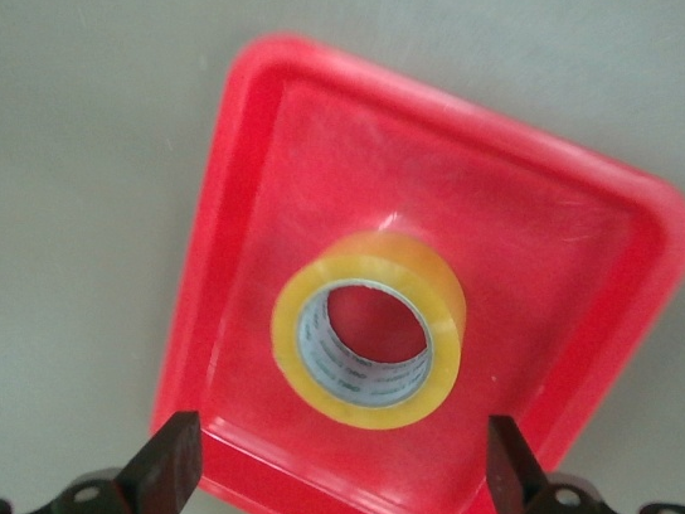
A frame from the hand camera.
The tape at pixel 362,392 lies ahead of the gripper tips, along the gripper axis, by 135 millimeters.
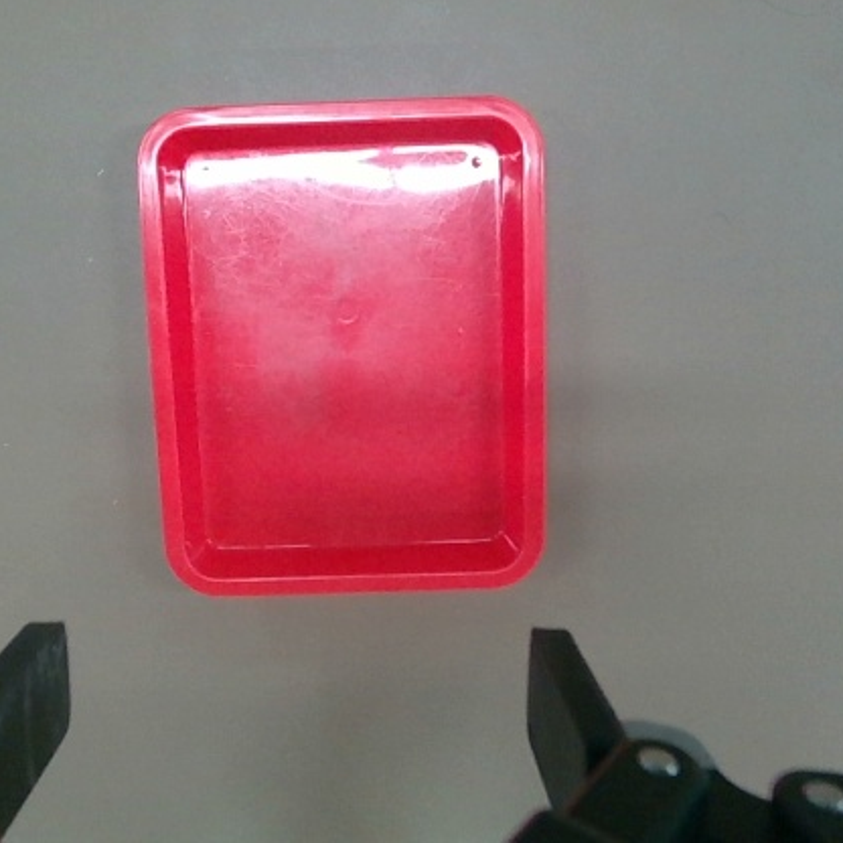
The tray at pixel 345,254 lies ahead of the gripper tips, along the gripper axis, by 393 millimeters.
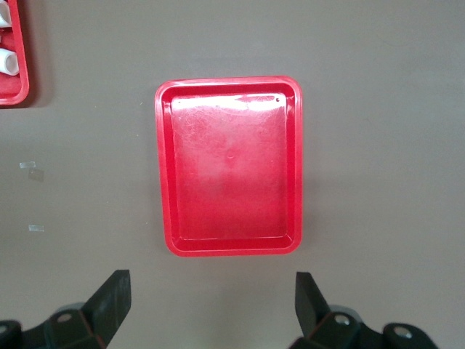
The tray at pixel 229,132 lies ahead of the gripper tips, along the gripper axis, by 387 millimeters.
